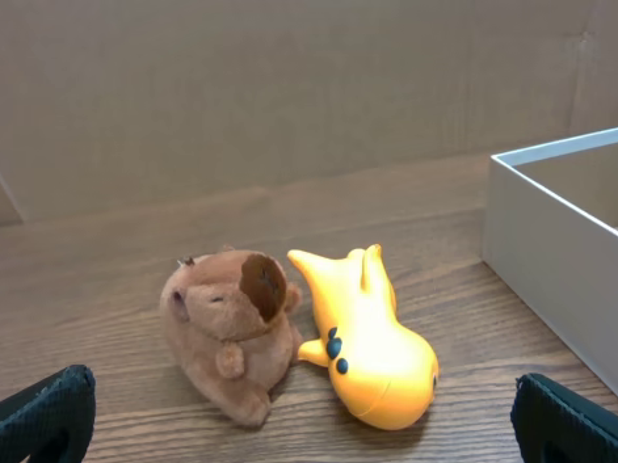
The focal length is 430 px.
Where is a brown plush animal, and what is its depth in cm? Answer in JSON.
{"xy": [230, 299], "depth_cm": 24.5}
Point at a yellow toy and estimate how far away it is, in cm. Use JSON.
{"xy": [378, 358], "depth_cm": 23.6}
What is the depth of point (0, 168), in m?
0.594
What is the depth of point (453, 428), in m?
0.255
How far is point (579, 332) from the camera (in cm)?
27.7
